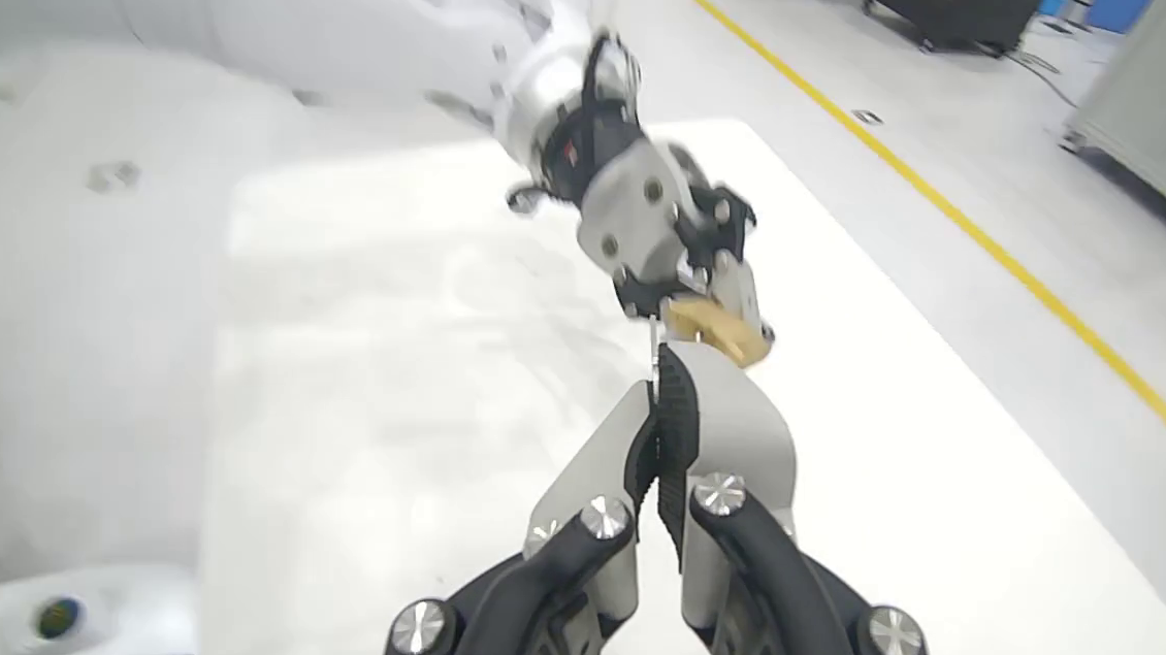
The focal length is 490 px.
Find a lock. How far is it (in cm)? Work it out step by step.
Location: (720, 328)
Endpoints: (665, 305), (768, 354)
Size in pixels = √((768 − 665)² + (354 − 305)²) = 114 px
Real size ≈ 5.7 cm
Depth = focal length × real size / size in pixels = 490 × 5.7 / 114 = 24.5 cm
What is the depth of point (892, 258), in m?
1.658
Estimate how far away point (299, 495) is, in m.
0.315
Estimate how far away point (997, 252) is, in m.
1.757
